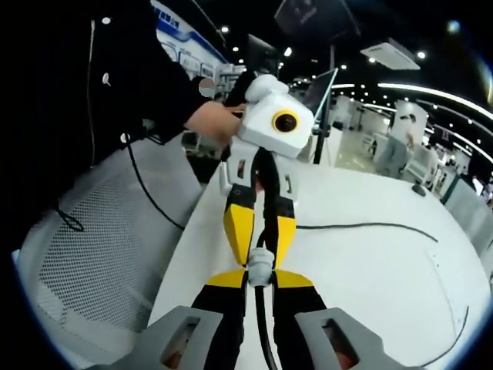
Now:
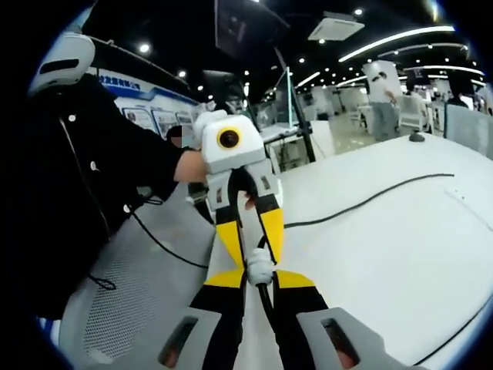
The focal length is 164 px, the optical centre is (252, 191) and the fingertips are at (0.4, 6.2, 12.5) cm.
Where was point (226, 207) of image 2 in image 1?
[245, 188]
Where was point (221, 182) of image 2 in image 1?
[246, 154]
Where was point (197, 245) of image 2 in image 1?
[180, 200]
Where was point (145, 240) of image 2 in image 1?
[129, 178]
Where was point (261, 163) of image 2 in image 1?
[290, 160]
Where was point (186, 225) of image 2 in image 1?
[175, 175]
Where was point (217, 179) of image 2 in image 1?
[243, 148]
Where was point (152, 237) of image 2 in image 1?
[139, 176]
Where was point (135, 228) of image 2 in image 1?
[124, 161]
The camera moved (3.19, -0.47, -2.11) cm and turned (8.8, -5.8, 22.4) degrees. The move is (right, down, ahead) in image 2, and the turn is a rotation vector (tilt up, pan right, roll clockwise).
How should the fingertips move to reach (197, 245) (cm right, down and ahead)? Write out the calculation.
Same point in image 1: (180, 200)
Lens distortion: too large to triangulate
Depth by eye: about 33.0 cm
Right of the camera: about -11.9 cm
Down from the camera: about 11.9 cm
From the fingertips = (right, down, depth) - fingertips = (-11.9, 11.9, 33.0) - (0.4, 6.2, 12.5) = (-12.3, 5.7, 20.5) cm
Between the fingers? no
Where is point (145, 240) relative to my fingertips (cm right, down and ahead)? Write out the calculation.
Same point in image 1: (129, 178)
Lens distortion: large, but it has little effect on this depth
Without the rotation = (129, 178) rotated by (-8.8, 5.8, -22.4) degrees = (159, 245)
Shift in x = 159 - 145 = 14 px
Pixels from centre = 159 - 252 = -93 px
Depth = (focal length * move right - pixels from centre * move ahead) / shift = (164 * 3.19 - (-93) * (-2.11)) / 14 = (523.16 - 196.23) / 14 = 326.93 / 14 = 23.4 cm
Right of the camera: about -18.6 cm
Down from the camera: about 8.8 cm
From the fingertips = (right, down, depth) - fingertips = (-18.6, 8.8, 23.4) - (0.4, 6.2, 12.5) = (-19.0, 2.6, 10.9) cm
Between the fingers? no
